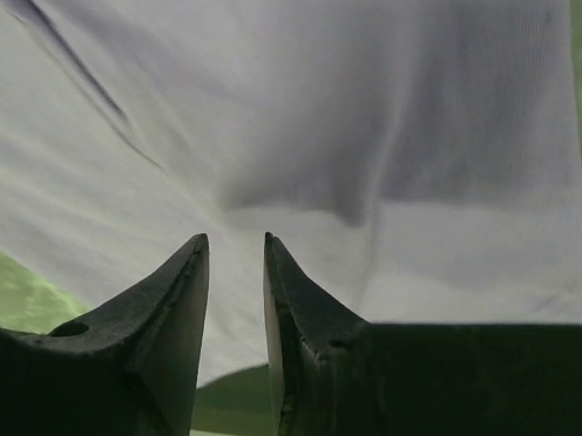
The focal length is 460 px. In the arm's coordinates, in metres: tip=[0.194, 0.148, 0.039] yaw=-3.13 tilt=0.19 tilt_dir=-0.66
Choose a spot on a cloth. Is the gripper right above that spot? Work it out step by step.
Cloth: pixel (105, 84)
Spot straight below the gripper: (249, 182)
Error right in the image ~ -0.047 m
Error up in the image ~ 0.038 m
Image right, in the arm's axes = (cos(yaw), sin(yaw)) = (cos(-3.13), sin(-3.13)) = (-1.000, -0.012)
Image up, in the arm's axes = (-sin(yaw), cos(yaw)) = (0.012, -1.000)
Move = error right * image right + error up * image up = -0.047 * (-1.000, -0.012) + 0.038 * (0.012, -1.000) = (0.047, -0.037) m
Target = tip + move = (0.194, 0.148) + (0.047, -0.037) = (0.241, 0.111) m
Distance to move = sqrt(0.047**2 + (-0.037)**2) = 0.060 m
Lined up (within 0.02 m)? 0.060 >= 0.02, so no
